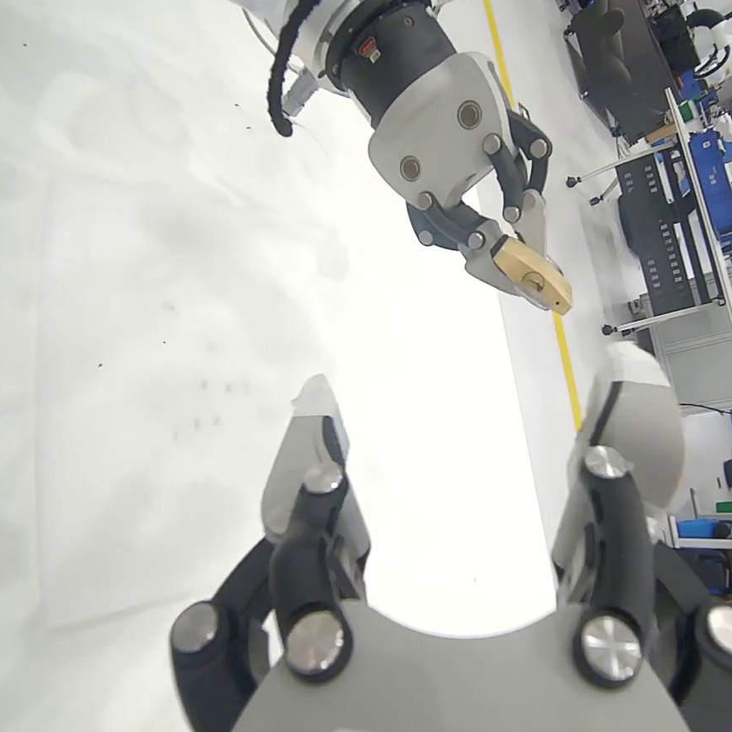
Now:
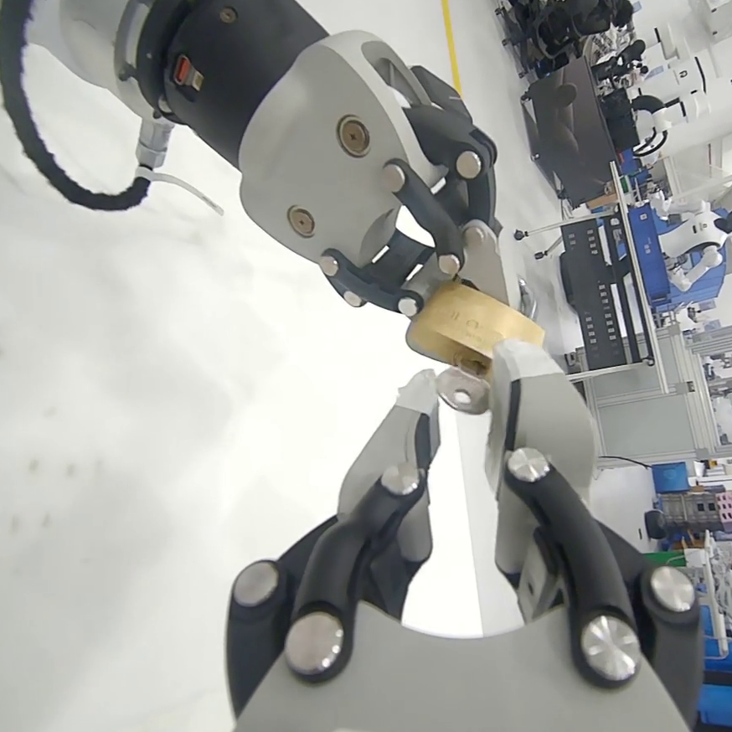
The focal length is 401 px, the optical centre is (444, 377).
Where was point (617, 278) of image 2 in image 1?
[681, 216]
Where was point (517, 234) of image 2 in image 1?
[569, 182]
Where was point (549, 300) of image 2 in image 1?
[608, 246]
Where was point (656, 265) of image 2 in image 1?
[723, 196]
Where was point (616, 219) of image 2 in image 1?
[676, 152]
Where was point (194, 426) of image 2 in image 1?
[301, 358]
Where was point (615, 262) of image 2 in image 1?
[677, 199]
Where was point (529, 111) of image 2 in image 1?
[574, 46]
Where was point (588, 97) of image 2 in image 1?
[637, 20]
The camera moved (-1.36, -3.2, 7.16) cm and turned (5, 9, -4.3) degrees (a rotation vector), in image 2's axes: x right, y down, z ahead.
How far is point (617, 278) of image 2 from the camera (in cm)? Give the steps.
Match in image 1: (681, 216)
Lens distortion: too large to triangulate
Depth by eye ≈ 260.4 cm
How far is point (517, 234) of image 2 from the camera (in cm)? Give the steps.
Match in image 1: (569, 182)
Lens distortion: small
Corrected for the turn = (569, 182) rotated by (-5, -9, 4.3) degrees = (511, 237)
Shift in x = 511 - 517 = -6 px, too small to triangulate
Depth by eye ≈ 288.8 cm
